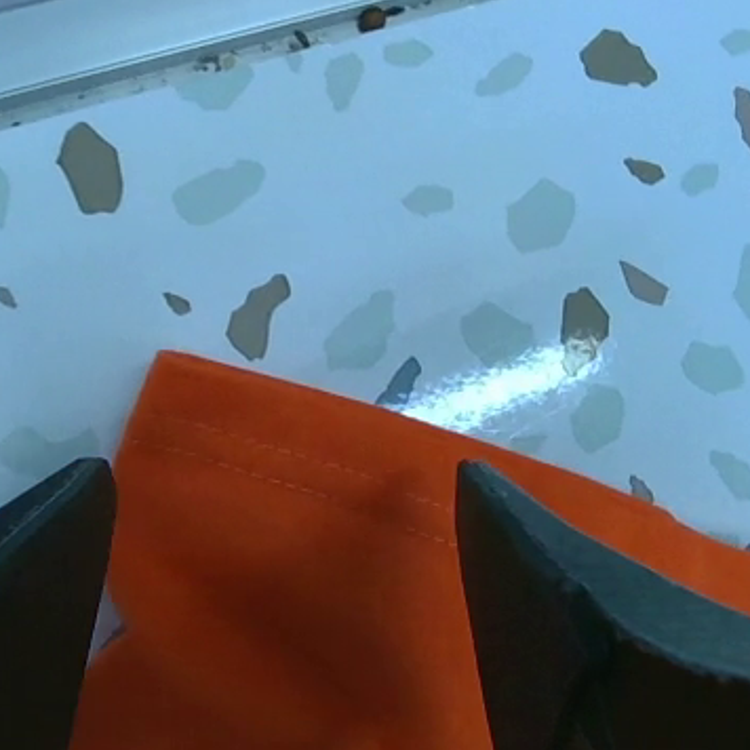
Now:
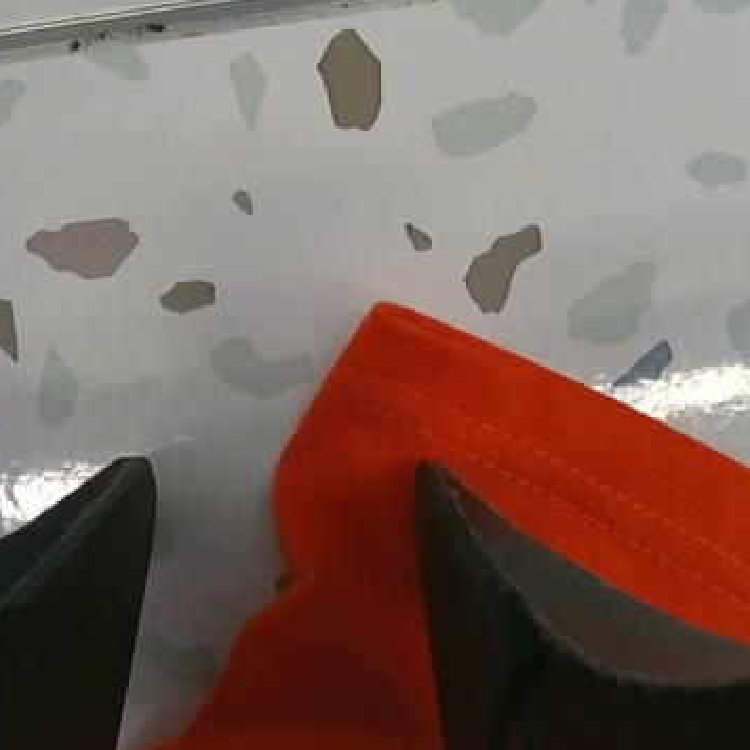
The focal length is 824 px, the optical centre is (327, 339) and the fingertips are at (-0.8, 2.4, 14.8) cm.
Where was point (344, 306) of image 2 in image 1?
[120, 377]
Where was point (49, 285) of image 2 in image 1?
out of view
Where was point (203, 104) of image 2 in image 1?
out of view
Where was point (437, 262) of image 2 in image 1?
[198, 322]
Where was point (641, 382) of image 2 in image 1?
[398, 396]
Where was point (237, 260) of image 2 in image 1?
[8, 353]
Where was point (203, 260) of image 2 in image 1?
out of view
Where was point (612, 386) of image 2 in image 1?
[375, 403]
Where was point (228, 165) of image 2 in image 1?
out of view
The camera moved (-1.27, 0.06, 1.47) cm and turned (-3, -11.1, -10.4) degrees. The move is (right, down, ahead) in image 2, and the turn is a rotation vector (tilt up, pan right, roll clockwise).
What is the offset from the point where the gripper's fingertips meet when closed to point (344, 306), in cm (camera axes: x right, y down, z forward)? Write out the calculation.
Same point in image 1: (120, 377)
Lens distortion: small
Without the rotation = (120, 377) rotated by (3, 11.1, 10.4) degrees = (284, 311)
Shift in x = 284 − 344 = -60 px
Pixels from centre = 284 − 327 = -43 px
Depth = (focal length × move right − pixels from centre × move ahead) / shift = (824 × (-1.27) − (-43) × 1.47) / (-60) = (-1046.48 − (-63.21)) / (-60) = -983.27 / (-60) = 16.4 cm
Right of the camera = (x − centre x) × depth / focal length = (344 − 327) × 16.4 / 824 = 0.3 cm
Down from the camera = (y − centre y) × depth / focal length = (306 − 339) × 16.4 / 824 = -0.7 cm
From the fingertips = (right, down, depth) − fingertips = (0.3, -0.7, 16.4) − (-0.8, 2.4, 14.8) = (1.1, -3.1, 1.6) cm
Between the fingers? no
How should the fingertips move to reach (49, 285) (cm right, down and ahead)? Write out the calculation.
Same point in image 1: out of view, so can't triangulate
Estimated depth ≈ 15.7 cm
Right of the camera = (x − centre x) × depth / focal length = (49 − 327) × 15.7 / 824 = -5.3 cm
Down from the camera = (y − centre y) × depth / focal length = (285 − 339) × 15.7 / 824 = -1.0 cm
From the fingertips = (right, down, depth) − fingertips = (-5.3, -1.0, 15.7) − (-0.8, 2.4, 14.8) = (-4.5, -3.4, 0.9) cm
Between the fingers? no
